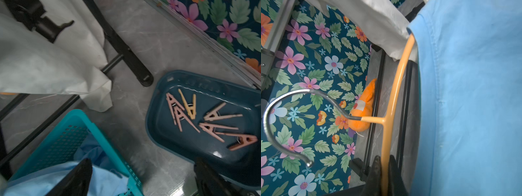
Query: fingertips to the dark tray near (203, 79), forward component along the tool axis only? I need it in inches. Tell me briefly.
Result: Estimated 7.9 in.
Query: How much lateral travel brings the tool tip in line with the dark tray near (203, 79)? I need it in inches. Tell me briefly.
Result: 5.6 in to the right.
